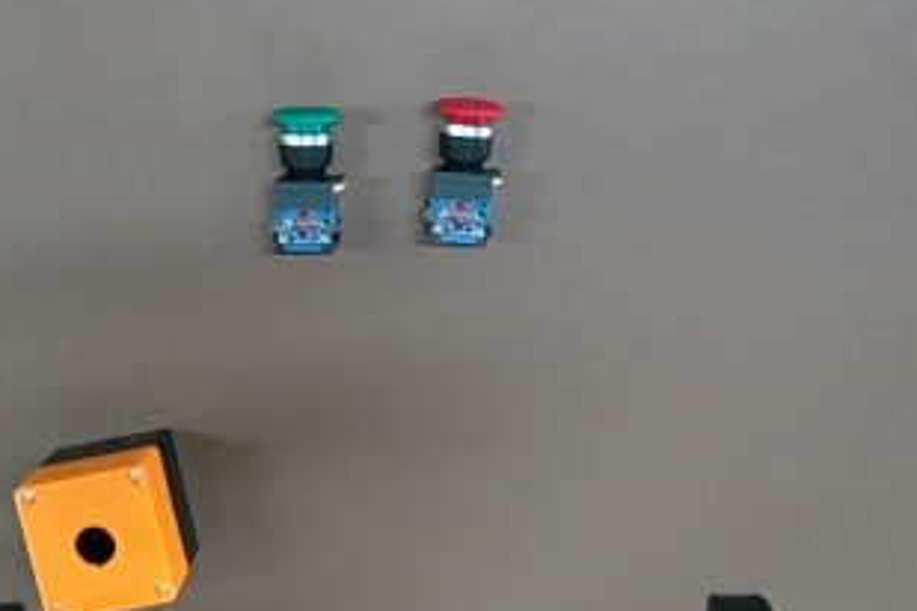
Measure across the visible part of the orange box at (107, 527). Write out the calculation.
Real size ≈ 8.7 cm
Edges: (29, 543), (189, 511)
Apparent size = √((189 - 29)² + (543 - 511)²) = 163 px
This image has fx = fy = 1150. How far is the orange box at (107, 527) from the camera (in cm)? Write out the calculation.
Distance = focal length · real size / apparent size = 1150 · 8.7 / 163 = 61.4 cm
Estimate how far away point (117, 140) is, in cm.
64.7
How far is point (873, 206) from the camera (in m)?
0.653
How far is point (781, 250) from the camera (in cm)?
65.6
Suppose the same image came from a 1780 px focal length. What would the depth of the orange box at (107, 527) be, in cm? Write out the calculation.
Distance = focal length · real size / apparent size = 1780 · 8.7 / 163 = 95.0 cm
